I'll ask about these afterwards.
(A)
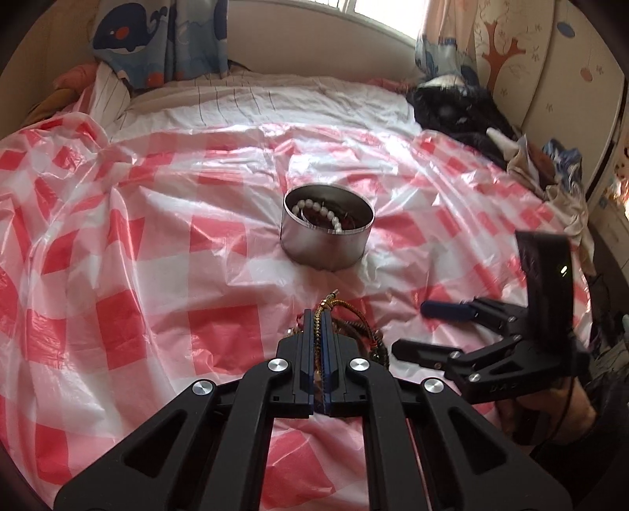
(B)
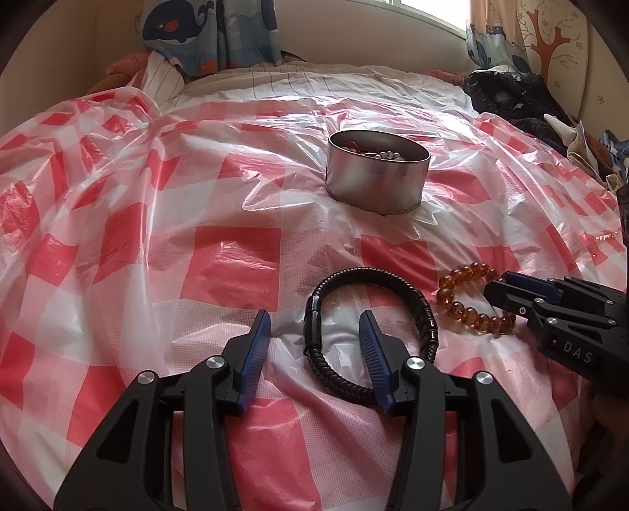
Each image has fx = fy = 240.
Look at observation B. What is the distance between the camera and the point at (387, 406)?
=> 0.06 m
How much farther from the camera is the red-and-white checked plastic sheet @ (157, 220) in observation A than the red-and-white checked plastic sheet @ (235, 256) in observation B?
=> 0.07 m
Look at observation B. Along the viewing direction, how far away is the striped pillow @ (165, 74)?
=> 0.47 m
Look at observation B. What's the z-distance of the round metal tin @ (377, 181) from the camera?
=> 0.18 m
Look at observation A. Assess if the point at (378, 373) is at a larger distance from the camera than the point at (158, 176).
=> no
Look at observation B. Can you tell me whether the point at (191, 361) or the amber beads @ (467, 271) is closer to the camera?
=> the point at (191, 361)
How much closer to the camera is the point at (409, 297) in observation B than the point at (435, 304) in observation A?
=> 0.09 m
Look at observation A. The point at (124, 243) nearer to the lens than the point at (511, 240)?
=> yes
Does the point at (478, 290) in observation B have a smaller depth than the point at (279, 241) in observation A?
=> yes
